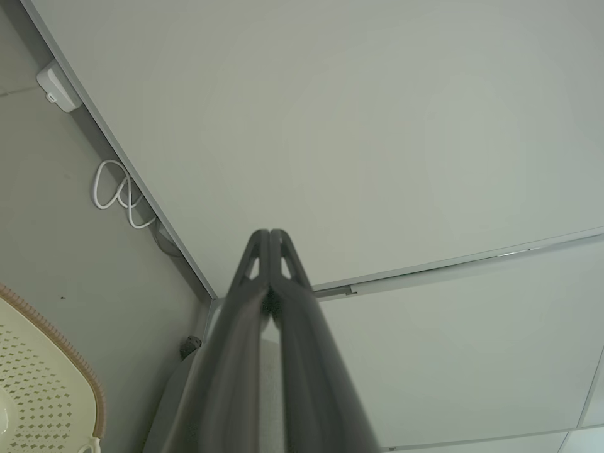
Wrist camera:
Please tell me the depth of the point at (567, 379) as seen from the camera.
Approx. 1128 mm
Please tell me the depth of the point at (564, 379) as seen from the camera.
Approx. 1129 mm
Please tell me the depth of the point at (119, 242) as seen from the camera.
Approx. 699 mm
Please tell me the depth of the point at (572, 92) as seen from the camera.
Approx. 616 mm
